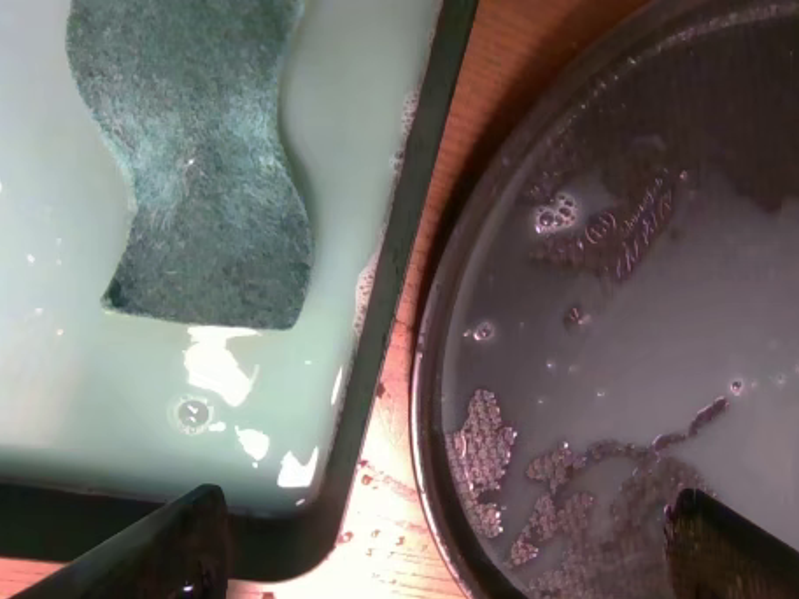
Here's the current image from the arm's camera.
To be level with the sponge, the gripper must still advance 13 cm.
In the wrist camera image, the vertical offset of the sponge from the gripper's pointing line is 7 cm up.
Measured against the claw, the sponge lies left.
